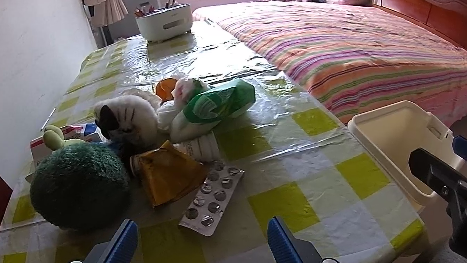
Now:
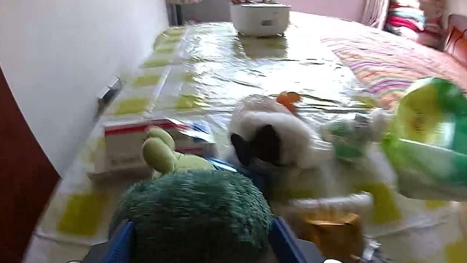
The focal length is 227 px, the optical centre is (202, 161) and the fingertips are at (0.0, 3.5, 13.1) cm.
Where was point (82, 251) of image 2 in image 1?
[27, 229]
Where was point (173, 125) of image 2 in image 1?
[72, 128]
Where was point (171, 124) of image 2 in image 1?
[71, 128]
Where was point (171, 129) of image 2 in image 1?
[71, 131]
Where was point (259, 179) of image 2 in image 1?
[118, 145]
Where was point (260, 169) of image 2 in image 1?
[118, 138]
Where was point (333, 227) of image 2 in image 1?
[152, 154]
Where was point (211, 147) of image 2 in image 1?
[95, 135]
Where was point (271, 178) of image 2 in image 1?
[128, 142]
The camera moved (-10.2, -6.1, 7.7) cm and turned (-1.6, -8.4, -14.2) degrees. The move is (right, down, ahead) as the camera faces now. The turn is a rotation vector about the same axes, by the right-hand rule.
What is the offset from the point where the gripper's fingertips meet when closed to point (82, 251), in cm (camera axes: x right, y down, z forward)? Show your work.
Match in image 1: (27, 229)
Lens distortion: too large to triangulate
Depth: about 19.2 cm
Right of the camera: about -12.1 cm
Down from the camera: about 9.0 cm
Offset = (right, down, depth) - fingertips = (-12.1, 9.0, 19.2) - (0.0, 3.5, 13.1) = (-12.1, 5.5, 6.1) cm
If I closed now, would that point be between the fingertips? no
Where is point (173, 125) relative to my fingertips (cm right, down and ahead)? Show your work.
Match in image 1: (72, 128)
Lens distortion: too large to triangulate
Depth: about 25.0 cm
Right of the camera: about -3.3 cm
Down from the camera: about -4.1 cm
Offset = (right, down, depth) - fingertips = (-3.3, -4.1, 25.0) - (0.0, 3.5, 13.1) = (-3.3, -7.6, 11.9) cm
If I closed now, would that point be between the fingertips? no
